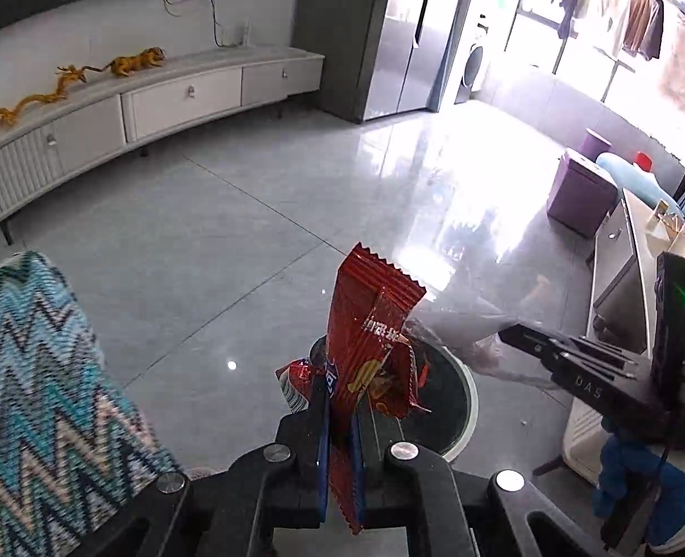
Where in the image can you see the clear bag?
(460, 328)

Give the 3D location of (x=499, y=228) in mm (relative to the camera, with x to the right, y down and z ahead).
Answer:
(656, -215, 1325)

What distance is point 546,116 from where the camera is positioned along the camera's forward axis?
2.90 m

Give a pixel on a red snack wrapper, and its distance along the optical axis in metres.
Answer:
[371, 351], 0.100 metres

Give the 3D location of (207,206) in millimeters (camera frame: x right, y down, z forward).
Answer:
(-463, -251, 1102)

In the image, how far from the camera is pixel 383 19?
1.38m

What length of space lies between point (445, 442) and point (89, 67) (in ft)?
5.43

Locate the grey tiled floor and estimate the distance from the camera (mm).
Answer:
(259, 223), 1080 mm

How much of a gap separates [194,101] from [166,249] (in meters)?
0.76

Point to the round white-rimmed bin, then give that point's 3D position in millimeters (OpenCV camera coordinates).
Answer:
(463, 401), at (185, 185, 476)

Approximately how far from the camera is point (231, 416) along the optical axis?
63.4 cm

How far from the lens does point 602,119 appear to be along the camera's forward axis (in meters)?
2.50

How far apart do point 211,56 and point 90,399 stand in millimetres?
1655

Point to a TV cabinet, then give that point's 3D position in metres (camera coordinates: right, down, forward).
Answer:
[148,111], at (-0.773, -0.685, 1.103)

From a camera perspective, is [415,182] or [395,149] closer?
[415,182]

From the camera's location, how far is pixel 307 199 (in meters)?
1.21

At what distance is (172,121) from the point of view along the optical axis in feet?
4.04

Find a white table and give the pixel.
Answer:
[638, 267]

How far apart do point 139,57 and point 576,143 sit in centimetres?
383.0

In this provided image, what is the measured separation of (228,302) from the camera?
83.9 centimetres

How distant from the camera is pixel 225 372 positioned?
70.2 centimetres

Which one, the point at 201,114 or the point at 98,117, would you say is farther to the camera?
the point at 201,114

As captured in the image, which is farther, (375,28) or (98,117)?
(375,28)
